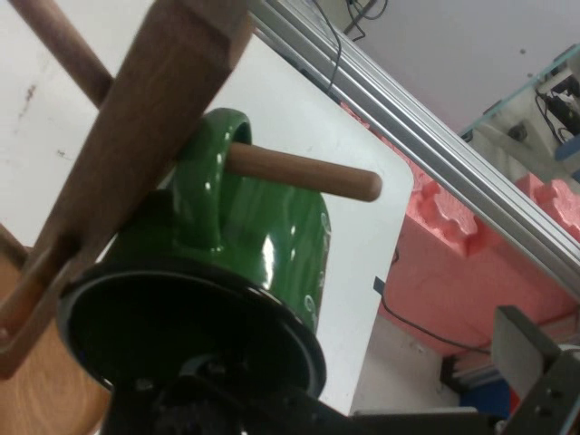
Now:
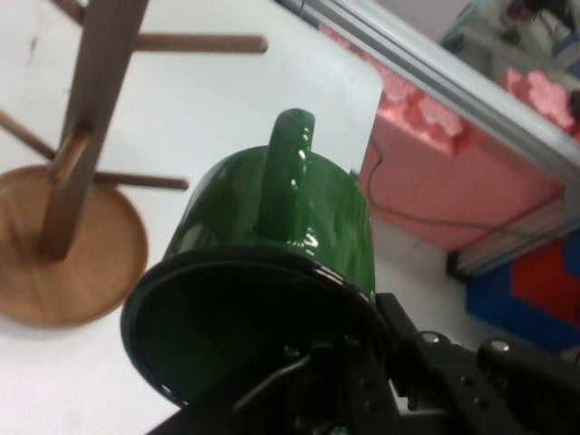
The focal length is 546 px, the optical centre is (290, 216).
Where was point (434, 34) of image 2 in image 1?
[457, 128]
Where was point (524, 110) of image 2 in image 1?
[547, 219]
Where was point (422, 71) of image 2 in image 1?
[447, 166]
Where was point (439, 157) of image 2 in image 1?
[449, 255]
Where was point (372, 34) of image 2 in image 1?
[398, 123]
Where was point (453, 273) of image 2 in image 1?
[448, 380]
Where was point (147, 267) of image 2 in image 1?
hidden
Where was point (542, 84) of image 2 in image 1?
[565, 194]
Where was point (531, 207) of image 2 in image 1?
[540, 320]
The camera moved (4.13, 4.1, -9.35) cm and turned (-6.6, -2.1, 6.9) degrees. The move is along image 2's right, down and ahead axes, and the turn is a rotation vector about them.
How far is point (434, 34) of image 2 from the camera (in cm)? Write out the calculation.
Same point in image 1: (457, 128)
Lens distortion: small
With the camera's turn undone = (457, 128) rotated by (6.6, 2.1, -6.9) degrees = (468, 39)
Shift in x = 468 - 434 = 34 px
Pixels from centre = 468 - 290 = 178 px
Depth = (focal length · move right - pixels from centre · move ahead) / shift = (546 · 4.13 - 178 · (-9.35)) / 34 = (2254.98 - (-1664.3)) / 34 = 3919.28 / 34 = 115.3 cm
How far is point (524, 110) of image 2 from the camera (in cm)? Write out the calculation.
Same point in image 1: (547, 219)
Lens distortion: small
With the camera's turn undone = (547, 219) rotated by (6.6, 2.1, -6.9) degrees = (569, 122)
Shift in x = 569 - 524 = 45 px
Pixels from centre = 569 - 290 = 279 px
Depth = (focal length · move right - pixels from centre · move ahead) / shift = (546 · 4.13 - 279 · (-9.35)) / 45 = (2254.98 - (-2608.65)) / 45 = 4863.63 / 45 = 108.1 cm
